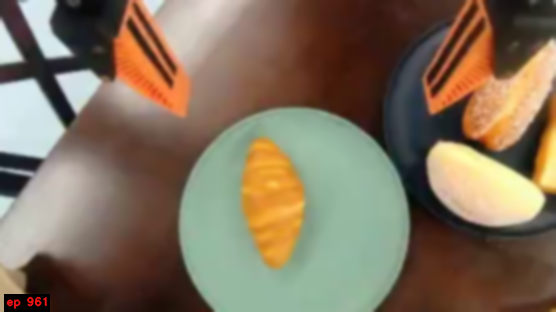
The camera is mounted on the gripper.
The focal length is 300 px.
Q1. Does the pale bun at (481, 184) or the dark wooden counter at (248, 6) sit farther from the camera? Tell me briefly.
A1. The dark wooden counter, by depth.

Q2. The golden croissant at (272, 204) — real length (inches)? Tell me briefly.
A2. around 5.4 inches

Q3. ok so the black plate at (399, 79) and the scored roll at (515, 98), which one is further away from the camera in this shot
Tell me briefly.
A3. The more distant is the black plate.

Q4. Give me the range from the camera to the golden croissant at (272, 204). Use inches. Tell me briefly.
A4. Somewhere near 12.5 inches.

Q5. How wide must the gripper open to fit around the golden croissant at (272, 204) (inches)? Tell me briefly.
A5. Probably around 2.6 inches.

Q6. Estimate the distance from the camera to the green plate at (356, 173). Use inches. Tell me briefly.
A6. Maybe 13.2 inches.

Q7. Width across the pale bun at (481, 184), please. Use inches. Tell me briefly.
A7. 2.5 inches wide.

